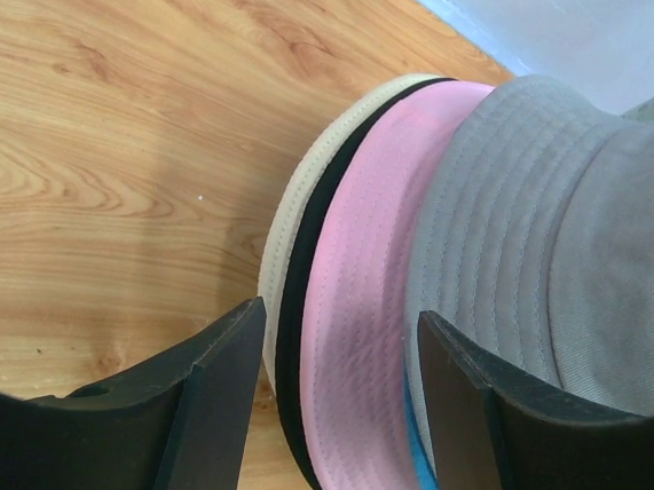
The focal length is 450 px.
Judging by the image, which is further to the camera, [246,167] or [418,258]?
[246,167]

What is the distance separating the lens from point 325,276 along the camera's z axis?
182 mm

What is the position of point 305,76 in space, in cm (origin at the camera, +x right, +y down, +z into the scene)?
(-1.8, -13.9, 37.3)

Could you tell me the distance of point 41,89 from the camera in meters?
0.250

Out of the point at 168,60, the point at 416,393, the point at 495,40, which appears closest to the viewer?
the point at 416,393

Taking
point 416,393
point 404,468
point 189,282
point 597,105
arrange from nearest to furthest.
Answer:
1. point 416,393
2. point 404,468
3. point 189,282
4. point 597,105

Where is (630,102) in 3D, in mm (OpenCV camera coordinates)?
(493, -232, 709)

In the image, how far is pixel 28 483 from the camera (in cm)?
4.4

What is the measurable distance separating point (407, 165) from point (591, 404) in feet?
0.459

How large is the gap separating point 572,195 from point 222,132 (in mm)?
229

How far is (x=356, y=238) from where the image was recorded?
7.33 inches

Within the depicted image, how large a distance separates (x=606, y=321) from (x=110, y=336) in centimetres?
22.6

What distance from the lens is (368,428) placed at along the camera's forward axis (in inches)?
7.06

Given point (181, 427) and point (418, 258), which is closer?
point (181, 427)

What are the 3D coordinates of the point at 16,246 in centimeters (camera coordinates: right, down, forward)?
(-15.3, 0.1, 22.3)

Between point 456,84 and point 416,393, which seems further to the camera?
point 456,84

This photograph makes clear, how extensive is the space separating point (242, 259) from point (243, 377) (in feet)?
0.588

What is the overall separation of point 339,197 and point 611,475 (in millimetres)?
155

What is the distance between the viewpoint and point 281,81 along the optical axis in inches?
14.01

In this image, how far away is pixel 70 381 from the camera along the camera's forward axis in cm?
22.1

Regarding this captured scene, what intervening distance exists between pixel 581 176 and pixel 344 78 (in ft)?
0.925

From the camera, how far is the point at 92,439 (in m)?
0.050

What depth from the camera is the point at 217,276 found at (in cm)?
28.1
